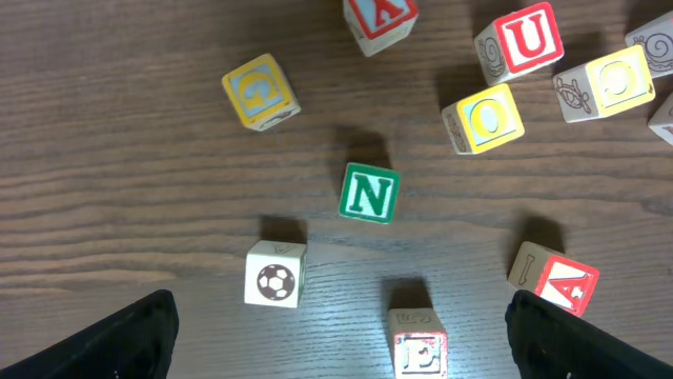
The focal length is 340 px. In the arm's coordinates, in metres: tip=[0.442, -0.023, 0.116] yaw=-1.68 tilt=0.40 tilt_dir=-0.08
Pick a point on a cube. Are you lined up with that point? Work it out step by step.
Cube: at (256, 84)
Going straight down, the gripper lands at: (339, 231)
Offset right in the image ~ -0.045 m
Offset up in the image ~ 0.084 m
Image right, in the arm's axes = (cos(yaw), sin(yaw)) = (cos(-1.68), sin(-1.68)) = (-0.109, -0.994)
Image up, in the arm's axes = (-sin(yaw), cos(yaw)) = (0.994, -0.109)
Move = offset right * image right + offset up * image up = -0.045 * (-0.109, -0.994) + 0.084 * (0.994, -0.109) = (0.088, 0.036) m
Target = tip + move = (0.442, -0.023) + (0.088, 0.036) = (0.530, 0.013) m
Distance to move = sqrt(0.088**2 + 0.036**2) = 0.095 m
Lined up (within 0.02 m)? 0.095 >= 0.02, so no
